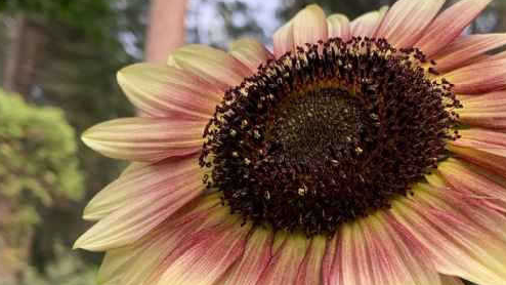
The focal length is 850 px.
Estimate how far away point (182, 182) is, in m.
0.23
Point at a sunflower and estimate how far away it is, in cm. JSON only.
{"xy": [346, 182], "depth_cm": 20.9}
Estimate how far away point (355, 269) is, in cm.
18.9
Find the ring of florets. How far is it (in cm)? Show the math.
Pixel: (329, 134)
Opposite edges: (206, 177), (450, 91)
Size in pixels = √((450 − 206)² + (177 − 91)²) = 259 px
Real size ≈ 6.9 cm
Distance = focal length × real size ÷ size in pixels = 850 × 6.9 ÷ 259 = 22.6 cm
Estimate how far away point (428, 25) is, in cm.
23.7
